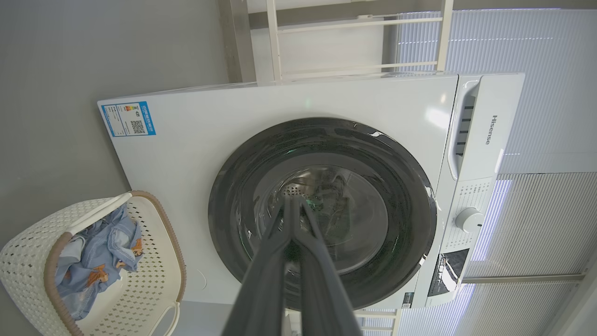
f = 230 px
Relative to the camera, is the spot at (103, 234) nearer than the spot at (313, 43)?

Yes.

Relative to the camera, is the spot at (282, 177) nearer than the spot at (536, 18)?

Yes.

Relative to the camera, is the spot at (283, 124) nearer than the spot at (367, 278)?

Yes.

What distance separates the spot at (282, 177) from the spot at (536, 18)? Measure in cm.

126.5 centimeters.

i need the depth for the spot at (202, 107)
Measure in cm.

41.9 centimeters.

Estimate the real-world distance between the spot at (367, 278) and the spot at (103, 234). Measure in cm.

51.9 centimeters.

